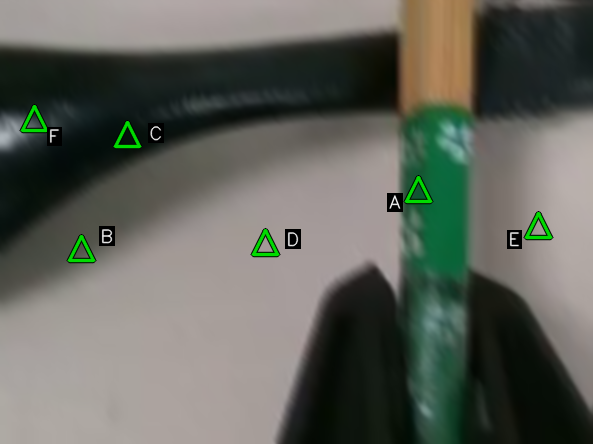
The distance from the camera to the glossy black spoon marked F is 12.3 cm.
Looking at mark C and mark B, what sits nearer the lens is mark C.
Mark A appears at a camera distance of 11.3 cm.
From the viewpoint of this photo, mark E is 14.0 cm away.
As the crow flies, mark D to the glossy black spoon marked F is 3.9 cm.
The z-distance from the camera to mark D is 14.3 cm.
